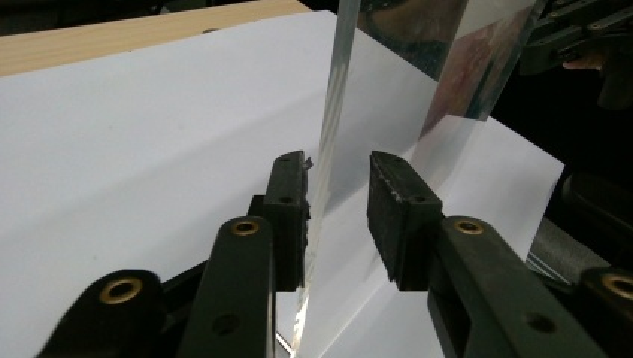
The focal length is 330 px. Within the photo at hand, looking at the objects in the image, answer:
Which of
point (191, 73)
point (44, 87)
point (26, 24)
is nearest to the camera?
point (44, 87)

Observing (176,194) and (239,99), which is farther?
(239,99)

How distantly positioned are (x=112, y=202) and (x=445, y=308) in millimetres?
279

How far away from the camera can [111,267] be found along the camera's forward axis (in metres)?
0.236

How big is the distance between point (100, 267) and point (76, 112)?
17.0cm

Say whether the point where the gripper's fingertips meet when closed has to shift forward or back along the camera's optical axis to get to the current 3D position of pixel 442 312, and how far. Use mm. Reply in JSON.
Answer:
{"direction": "back", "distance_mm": 43}

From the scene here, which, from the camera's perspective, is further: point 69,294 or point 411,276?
point 69,294

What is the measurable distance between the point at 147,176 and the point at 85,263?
87 millimetres

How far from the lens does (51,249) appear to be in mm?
232

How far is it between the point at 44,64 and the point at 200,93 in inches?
6.61

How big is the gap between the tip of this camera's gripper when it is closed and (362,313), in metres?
0.186

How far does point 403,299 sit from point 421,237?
232 mm

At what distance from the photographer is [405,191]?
82 mm

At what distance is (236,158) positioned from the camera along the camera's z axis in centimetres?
33.4

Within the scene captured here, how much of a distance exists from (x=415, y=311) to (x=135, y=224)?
0.247 metres

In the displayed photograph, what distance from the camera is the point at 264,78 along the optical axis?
1.435 feet

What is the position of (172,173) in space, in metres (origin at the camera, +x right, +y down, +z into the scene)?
(-0.134, -0.005, 0.300)

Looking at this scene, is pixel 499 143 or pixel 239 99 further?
pixel 499 143

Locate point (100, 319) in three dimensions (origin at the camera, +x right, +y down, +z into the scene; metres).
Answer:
(-0.035, 0.023, 0.052)

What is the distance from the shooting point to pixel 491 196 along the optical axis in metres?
0.414

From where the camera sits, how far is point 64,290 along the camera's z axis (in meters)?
0.219

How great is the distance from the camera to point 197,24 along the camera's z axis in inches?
19.69

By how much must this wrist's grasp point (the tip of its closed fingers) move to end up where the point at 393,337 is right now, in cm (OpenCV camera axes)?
(5.2, 12.0, 14.6)

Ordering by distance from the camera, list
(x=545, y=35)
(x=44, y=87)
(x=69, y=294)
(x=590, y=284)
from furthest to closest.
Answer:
(x=44, y=87)
(x=545, y=35)
(x=69, y=294)
(x=590, y=284)

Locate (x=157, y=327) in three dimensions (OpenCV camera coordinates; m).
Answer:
(-0.028, 0.026, 0.056)

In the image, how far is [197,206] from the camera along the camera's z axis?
0.286 metres

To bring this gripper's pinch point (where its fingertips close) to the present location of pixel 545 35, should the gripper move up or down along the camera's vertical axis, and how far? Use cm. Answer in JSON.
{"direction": "up", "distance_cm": 12.1}
